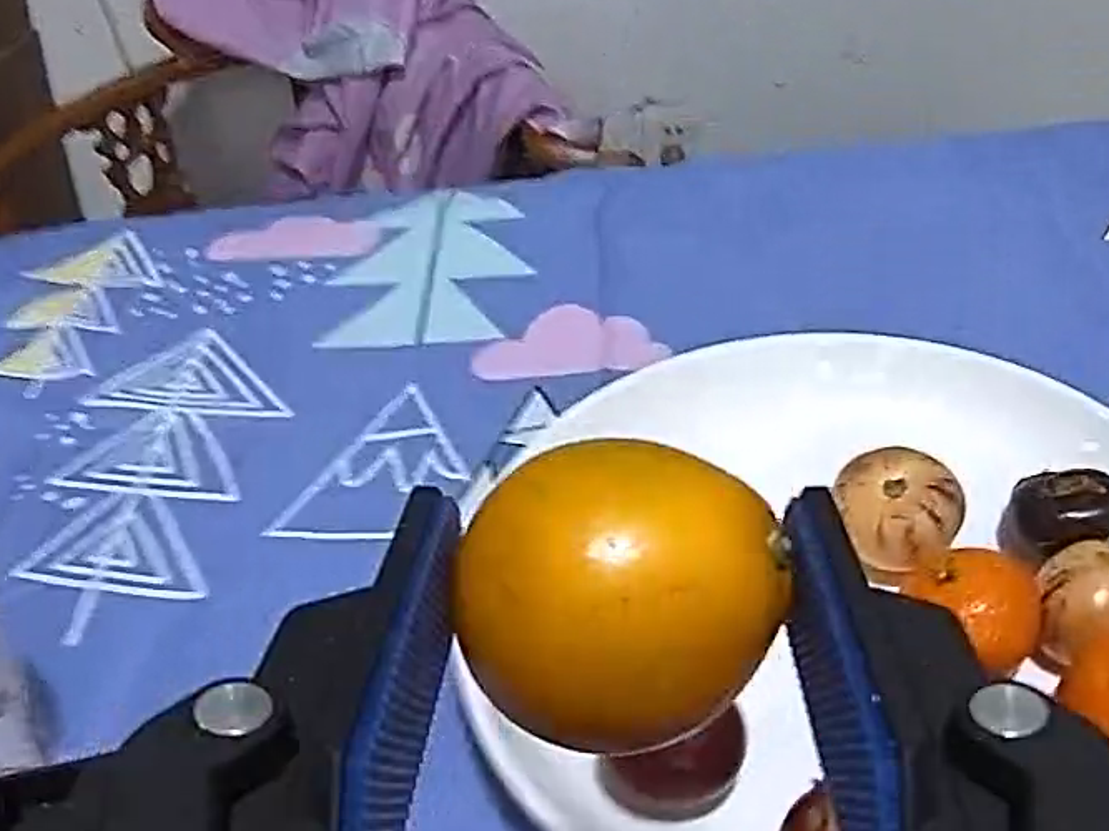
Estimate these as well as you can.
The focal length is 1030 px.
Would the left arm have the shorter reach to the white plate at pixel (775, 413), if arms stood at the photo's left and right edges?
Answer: no
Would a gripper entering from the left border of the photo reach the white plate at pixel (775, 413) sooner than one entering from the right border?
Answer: no
